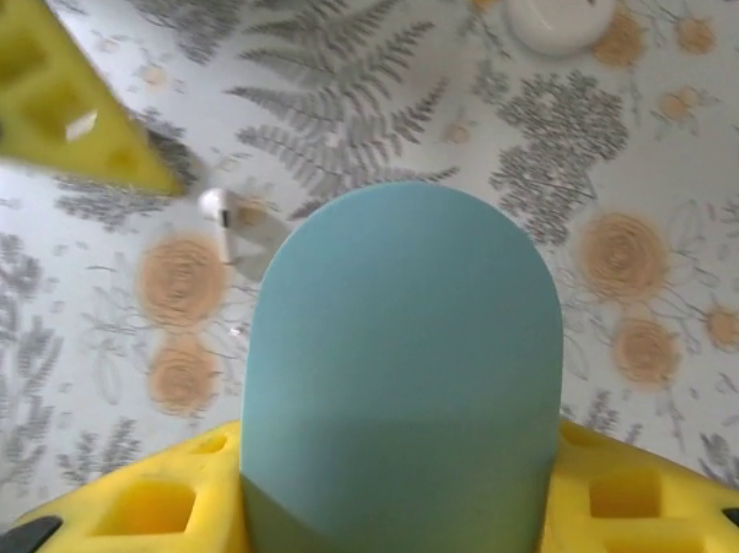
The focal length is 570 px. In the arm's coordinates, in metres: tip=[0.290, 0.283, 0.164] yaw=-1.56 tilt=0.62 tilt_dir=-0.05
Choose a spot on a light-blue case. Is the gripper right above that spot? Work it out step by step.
Light-blue case: pixel (400, 365)
Spot straight below the gripper: (389, 449)
Gap right in the picture: about -0.001 m
Gap up in the picture: about 0.015 m
Picture right, in the arm's axes = (cos(yaw), sin(yaw)) = (cos(-1.56), sin(-1.56)) = (0.011, -1.000)
Picture up, in the arm's axes = (-sin(yaw), cos(yaw)) = (1.000, 0.011)
Move = gap right * picture right + gap up * picture up = -0.001 * (0.011, -1.000) + 0.015 * (1.000, 0.011) = (0.015, 0.001) m
Target = tip + move = (0.290, 0.283) + (0.015, 0.001) = (0.305, 0.284) m
Length of the move = sqrt(0.015^2 + 0.001^2) = 0.015 m
Lined up (within 0.02 m)? 0.015 < 0.02, so yes
